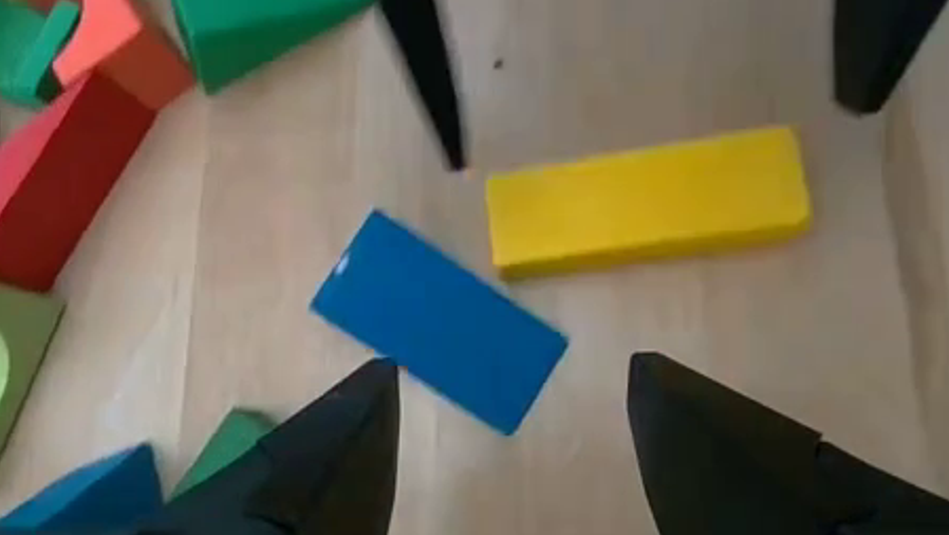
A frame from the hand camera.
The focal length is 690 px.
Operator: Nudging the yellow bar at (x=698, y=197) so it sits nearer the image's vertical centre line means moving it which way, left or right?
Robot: left
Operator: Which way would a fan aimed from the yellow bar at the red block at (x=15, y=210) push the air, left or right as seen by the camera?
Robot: left
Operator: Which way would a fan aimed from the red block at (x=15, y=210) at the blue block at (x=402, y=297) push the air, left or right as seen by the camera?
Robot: right
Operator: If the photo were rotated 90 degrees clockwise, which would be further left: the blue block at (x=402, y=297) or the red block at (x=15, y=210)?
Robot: the blue block
